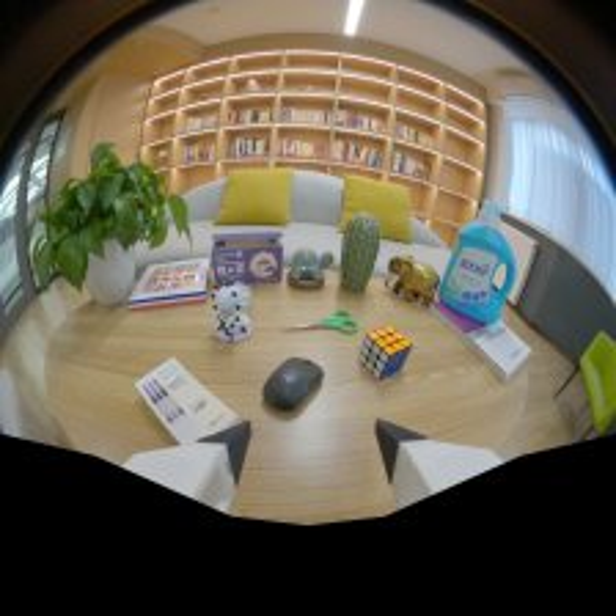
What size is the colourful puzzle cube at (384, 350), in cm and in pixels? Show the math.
Actual size ≈ 7.0 cm
Endpoints: (369, 369), (399, 333)
Size in pixels = √((399 - 369)² + (369 - 333)²) = 47 px
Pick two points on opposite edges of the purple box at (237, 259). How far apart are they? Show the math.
Actual size ≈ 15.5 cm
Endpoints: (212, 261), (281, 257)
Size in pixels = √((281 - 212)² + (261 - 257)²) = 69 px
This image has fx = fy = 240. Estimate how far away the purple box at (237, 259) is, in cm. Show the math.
Distance = focal length × actual size / size in pixels = 240 × 15.5 / 69 = 53.9 cm
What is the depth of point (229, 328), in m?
0.358
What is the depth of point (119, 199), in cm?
28.6
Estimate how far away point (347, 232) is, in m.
0.493
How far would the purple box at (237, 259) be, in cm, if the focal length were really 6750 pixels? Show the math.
Distance = focal length × actual size / size in pixels = 6750 × 15.5 / 69 = 1516.3 cm
